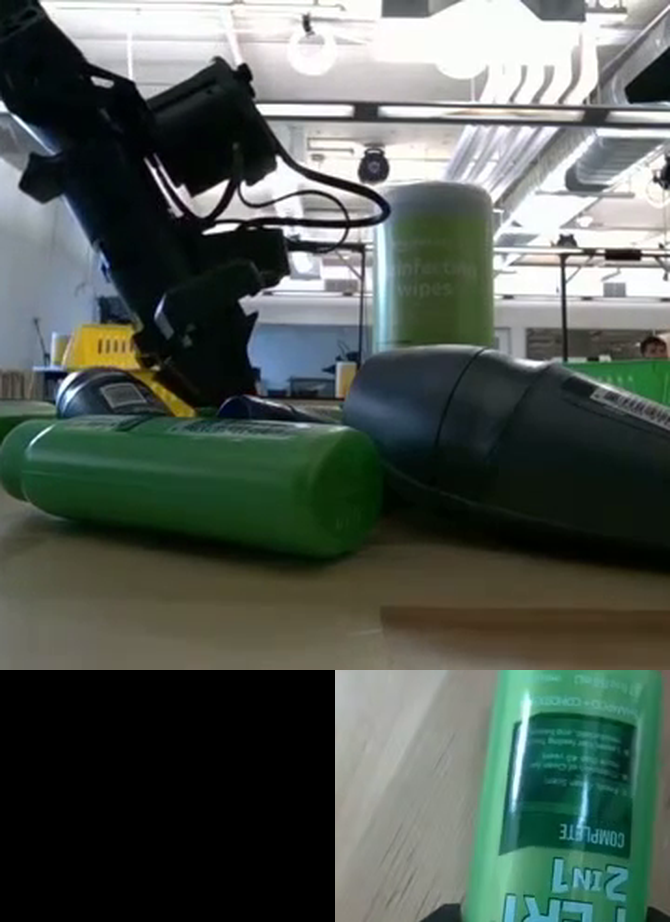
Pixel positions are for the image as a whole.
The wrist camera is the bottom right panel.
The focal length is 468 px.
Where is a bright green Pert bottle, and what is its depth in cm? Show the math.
Position in the image: (571, 807)
Opposite edges: (468, 873), (649, 885)
Span in the image = √((649 − 468)² + (885 − 873)²) = 181 px
Physical span ≈ 3.8 cm
Depth = focal length × physical span ÷ span in the image = 468 × 3.8 ÷ 181 = 9.8 cm
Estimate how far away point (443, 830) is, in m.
0.11
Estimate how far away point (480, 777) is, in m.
0.12
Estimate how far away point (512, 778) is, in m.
0.10
